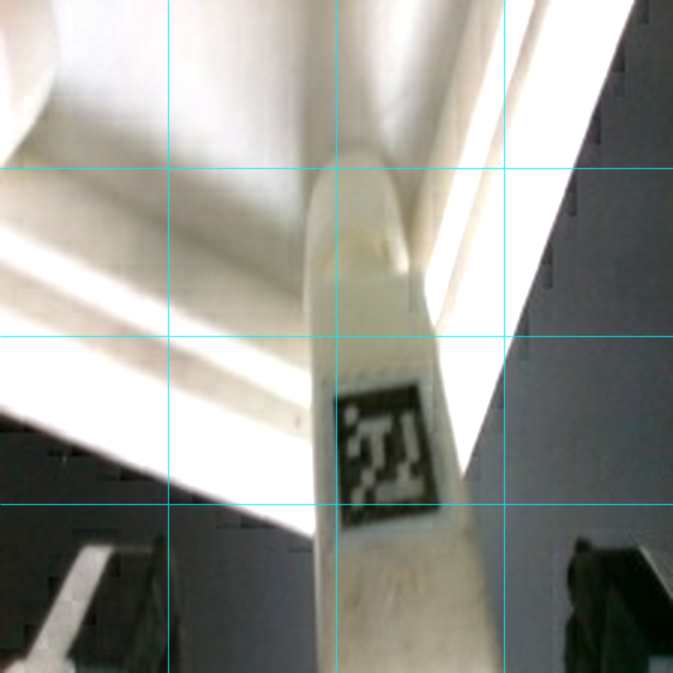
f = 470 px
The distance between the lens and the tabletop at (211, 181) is 15.6 centimetres.
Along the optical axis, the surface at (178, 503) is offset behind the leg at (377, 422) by 9.6 centimetres.
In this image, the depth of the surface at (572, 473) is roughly 20.6 centimetres.
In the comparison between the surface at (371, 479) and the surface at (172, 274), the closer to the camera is the surface at (371, 479).
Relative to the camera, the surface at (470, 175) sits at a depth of 13.5 centimetres.
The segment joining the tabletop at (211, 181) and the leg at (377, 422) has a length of 8.3 centimetres.
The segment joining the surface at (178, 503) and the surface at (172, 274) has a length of 7.3 centimetres.
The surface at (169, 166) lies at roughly 15.3 centimetres from the camera.
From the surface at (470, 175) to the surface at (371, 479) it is 6.5 centimetres.
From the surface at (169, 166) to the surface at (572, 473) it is 17.6 centimetres.
